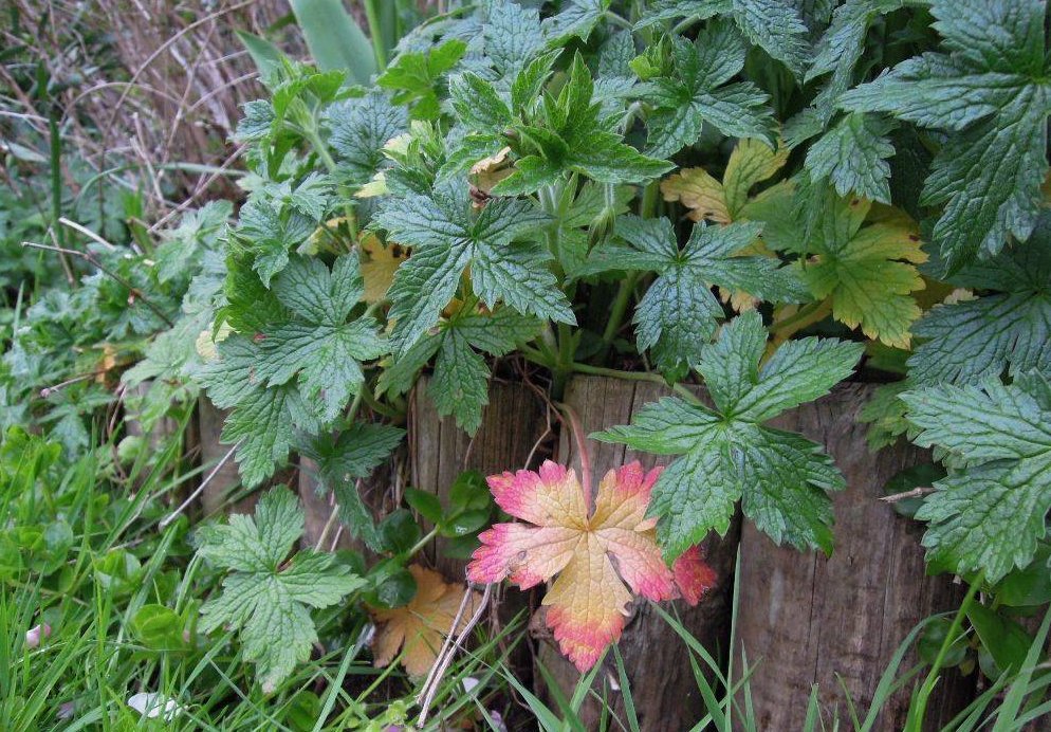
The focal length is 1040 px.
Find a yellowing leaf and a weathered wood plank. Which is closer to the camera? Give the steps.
Yellowing leaf: pixel (584, 553), depth ~ 53.4 cm
Weathered wood plank: pixel (468, 452), depth ~ 64.5 cm
Comparison: 53.4 < 64.5
Closer: yellowing leaf
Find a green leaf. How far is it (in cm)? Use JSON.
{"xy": [744, 443], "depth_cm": 48.2}
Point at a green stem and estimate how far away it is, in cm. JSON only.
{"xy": [635, 378], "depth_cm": 59.0}
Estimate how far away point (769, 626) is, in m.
0.571
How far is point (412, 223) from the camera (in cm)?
51.5
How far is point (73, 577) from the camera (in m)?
0.651
